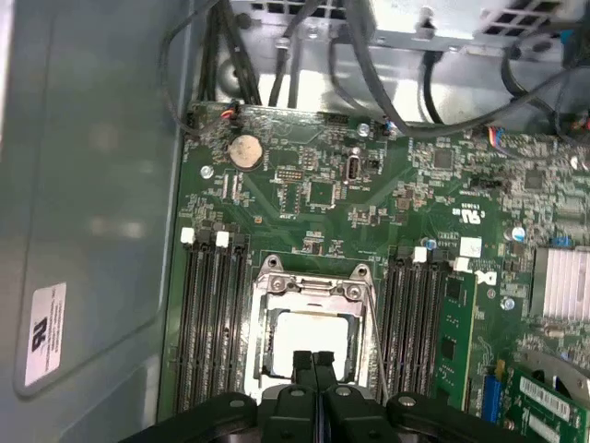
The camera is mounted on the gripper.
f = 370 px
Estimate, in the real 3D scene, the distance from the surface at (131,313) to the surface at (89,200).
around 7.3 centimeters
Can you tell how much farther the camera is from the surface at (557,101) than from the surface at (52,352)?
around 9.7 centimeters
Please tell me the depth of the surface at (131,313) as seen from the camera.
around 18.2 centimeters
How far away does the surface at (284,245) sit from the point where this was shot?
around 22.7 centimeters
